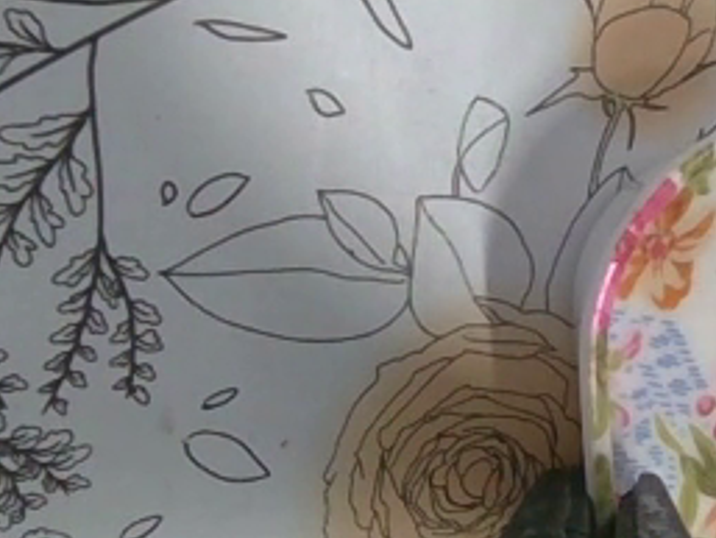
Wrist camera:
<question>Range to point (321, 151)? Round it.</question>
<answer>13 centimeters</answer>
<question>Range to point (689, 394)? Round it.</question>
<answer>15 centimeters</answer>
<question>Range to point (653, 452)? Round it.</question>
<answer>15 centimeters</answer>
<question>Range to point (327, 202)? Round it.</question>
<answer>13 centimeters</answer>
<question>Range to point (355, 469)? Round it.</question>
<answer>14 centimeters</answer>
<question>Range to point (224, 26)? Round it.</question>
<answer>12 centimeters</answer>
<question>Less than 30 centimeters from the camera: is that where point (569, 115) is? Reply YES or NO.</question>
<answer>YES</answer>
